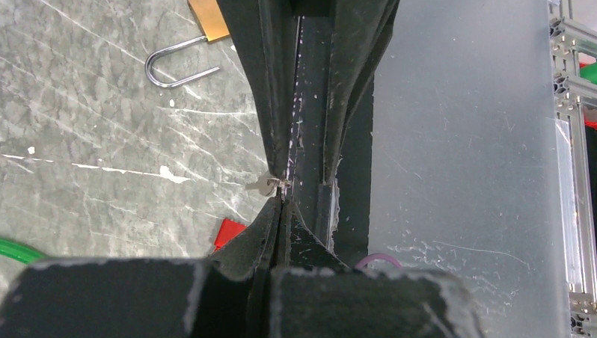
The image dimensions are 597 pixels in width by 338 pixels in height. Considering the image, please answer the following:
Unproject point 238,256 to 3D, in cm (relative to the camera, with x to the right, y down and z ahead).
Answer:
(-1.5, 2.2, 8.2)

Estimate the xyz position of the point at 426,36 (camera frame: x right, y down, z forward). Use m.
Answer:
(0.203, -0.211, 0.511)

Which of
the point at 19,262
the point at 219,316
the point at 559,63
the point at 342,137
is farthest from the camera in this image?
the point at 559,63

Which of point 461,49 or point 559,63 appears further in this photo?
point 559,63

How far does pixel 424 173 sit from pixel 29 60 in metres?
0.494

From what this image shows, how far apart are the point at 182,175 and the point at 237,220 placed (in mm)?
81

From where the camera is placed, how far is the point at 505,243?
0.500 meters

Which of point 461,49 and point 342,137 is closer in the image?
point 342,137

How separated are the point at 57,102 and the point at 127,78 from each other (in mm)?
72

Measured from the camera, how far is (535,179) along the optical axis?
1.793 feet

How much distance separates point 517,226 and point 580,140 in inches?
9.78

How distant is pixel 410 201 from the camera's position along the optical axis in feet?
1.480

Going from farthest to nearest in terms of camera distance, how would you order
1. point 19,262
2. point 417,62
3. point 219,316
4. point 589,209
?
point 589,209 → point 417,62 → point 19,262 → point 219,316

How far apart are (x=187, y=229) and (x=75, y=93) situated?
0.186 m

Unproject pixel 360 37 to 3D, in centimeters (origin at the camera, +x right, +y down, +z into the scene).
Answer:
(1.9, -4.0, 9.8)

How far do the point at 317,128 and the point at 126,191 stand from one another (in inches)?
9.27

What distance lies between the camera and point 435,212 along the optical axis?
18.21 inches

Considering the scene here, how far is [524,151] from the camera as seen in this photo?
1.796 feet

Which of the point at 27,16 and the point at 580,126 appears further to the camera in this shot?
the point at 580,126

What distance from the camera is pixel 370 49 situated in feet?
0.368

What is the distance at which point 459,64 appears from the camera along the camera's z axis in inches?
20.70

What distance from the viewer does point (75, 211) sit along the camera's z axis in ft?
1.054

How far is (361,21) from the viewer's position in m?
0.096
